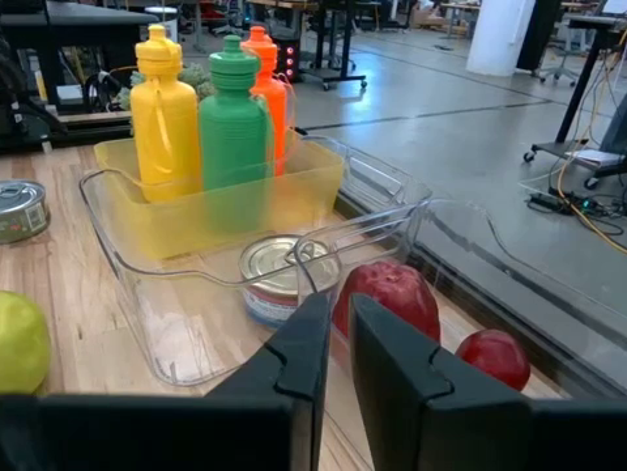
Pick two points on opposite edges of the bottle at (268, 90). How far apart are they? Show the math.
Actual size ~ 16.1 cm
Edges: (254, 26), (284, 161)
Size in the image = sqrt((284 - 254)**2 + (161 - 26)**2) = 138 px
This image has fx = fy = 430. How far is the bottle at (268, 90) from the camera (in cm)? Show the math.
Depth = focal length * actual size / size in the image = 430 * 16.1 / 138 = 50.2 cm
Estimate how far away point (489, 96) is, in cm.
503.3
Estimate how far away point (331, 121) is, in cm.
382.0
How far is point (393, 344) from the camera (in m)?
0.075
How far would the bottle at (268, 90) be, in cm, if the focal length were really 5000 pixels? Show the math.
Depth = focal length * actual size / size in the image = 5000 * 16.1 / 138 = 583.3 cm
